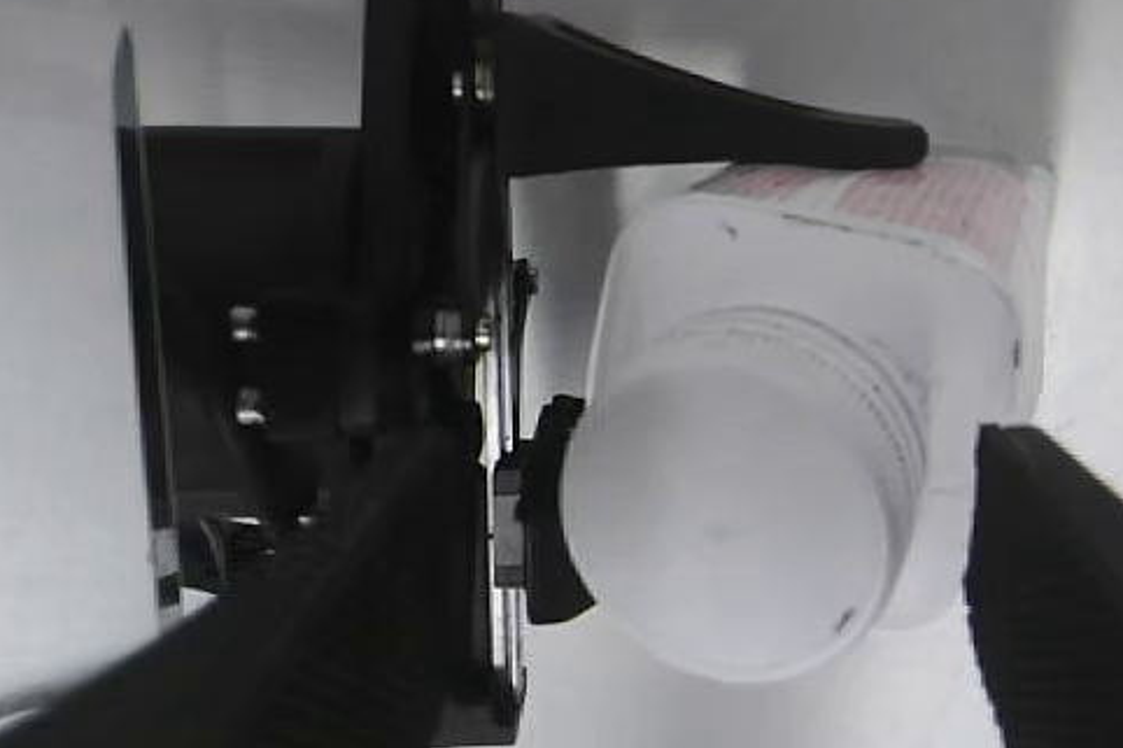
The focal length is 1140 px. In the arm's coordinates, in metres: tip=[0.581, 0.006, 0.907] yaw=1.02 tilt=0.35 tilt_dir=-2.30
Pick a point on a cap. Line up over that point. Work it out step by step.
Cap: pixel (735, 518)
Where the gripper would land: (721, 508)
Error right in the picture ≈ 0.002 m
Error up in the picture ≈ -0.001 m
Picture right, in the arm's axes = (cos(yaw), sin(yaw)) = (cos(1.02), sin(1.02)) = (0.523, 0.852)
Picture up, in the arm's axes = (-sin(yaw), cos(yaw)) = (-0.852, 0.523)
Move = error right × picture right + error up × picture up = 0.002 × (0.523, 0.852) + (-0.001) × (-0.852, 0.523) = (0.002, 0.001) m
New position = tip + move = (0.581, 0.006) + (0.002, 0.001) = (0.583, 0.007) m
Distance to move = √(0.002² + 0.001²) = 0.002 m
Lined up before moving (within 0.02 m)? 0.002 < 0.02, so yes
